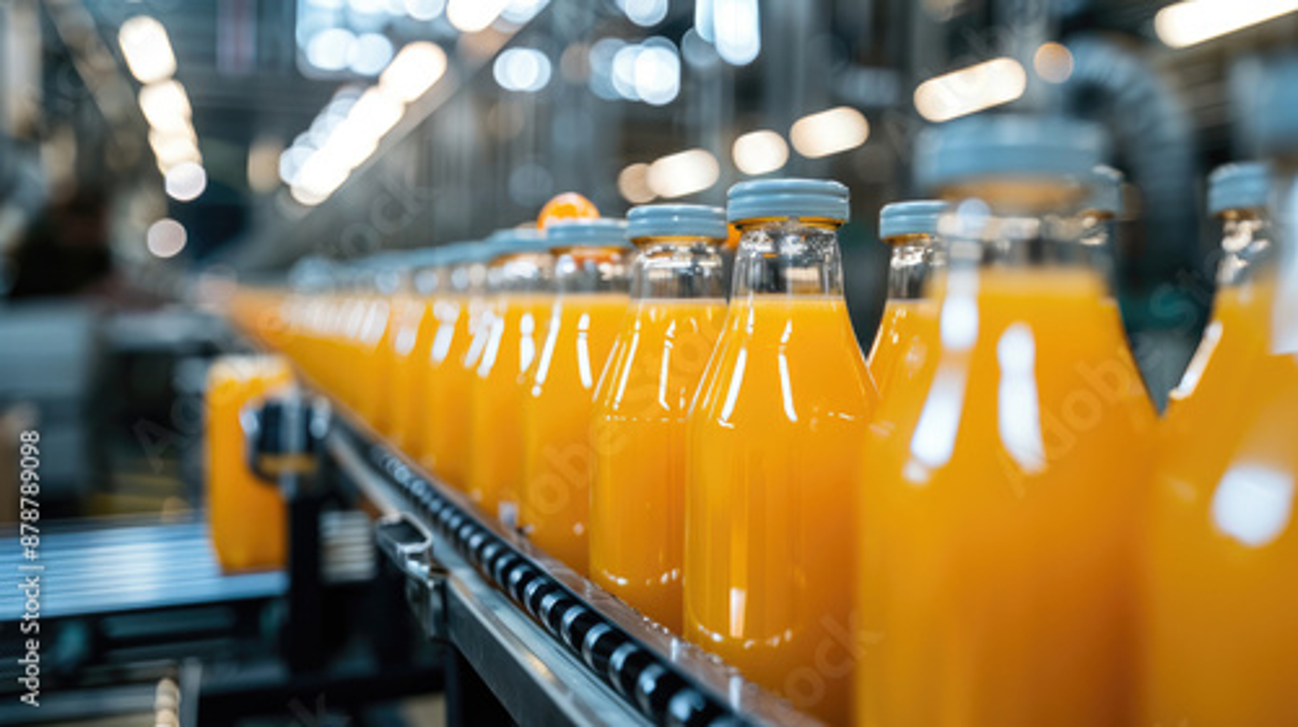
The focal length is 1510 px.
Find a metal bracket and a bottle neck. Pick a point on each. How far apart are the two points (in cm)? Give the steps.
Metal bracket: pixel (416, 569), depth ≈ 71.9 cm
Bottle neck: pixel (787, 260), depth ≈ 52.8 cm
Offset across the image ≈ 20.8 cm
Depth offset = 71.9 - 52.8 = 19.1 cm
Total distance = √(offset across the image² + depth offset²) = √(20.8² + 19.1²) = 28.2 cm
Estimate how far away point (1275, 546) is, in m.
0.39
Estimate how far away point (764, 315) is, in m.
0.52
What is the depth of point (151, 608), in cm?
100.9
